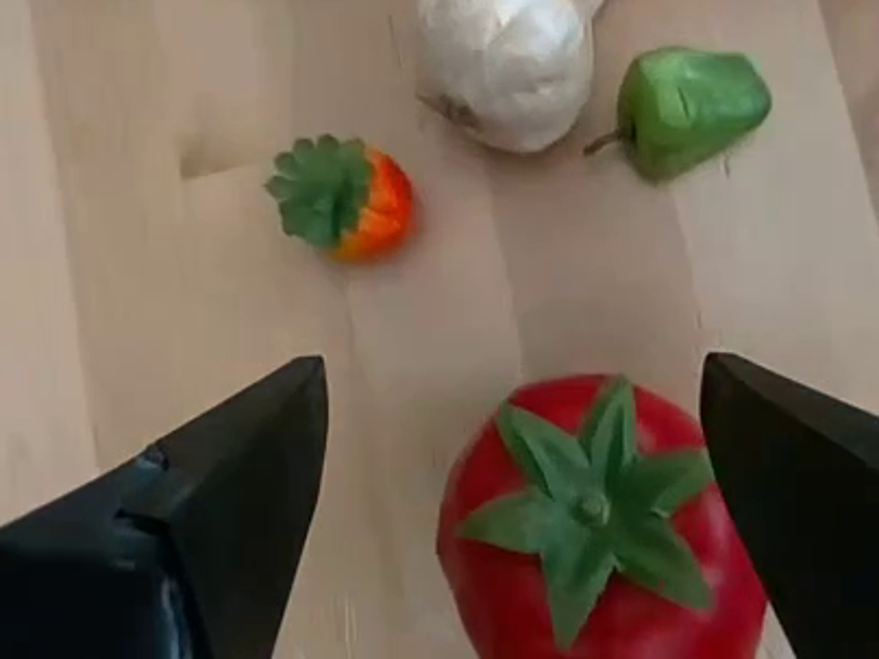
To push the small green pepper at pixel (688, 103) off the nearer of the photo's left and right edges, which side of it do I poke, right or left?
Answer:
left
Suppose the picture is spun 180°: on which side of the white garlic does the small green pepper at pixel (688, 103) land, right or left?
Answer:
left
If a gradient fades the image to black at its top edge, which of the white garlic or the big red tomato at pixel (601, 516) would be dimmed more?
Answer:
the white garlic
If the robot collected items in top-down order as shown in the photo, which of the white garlic or the big red tomato at pixel (601, 516) would be collected later?
Answer:
the big red tomato
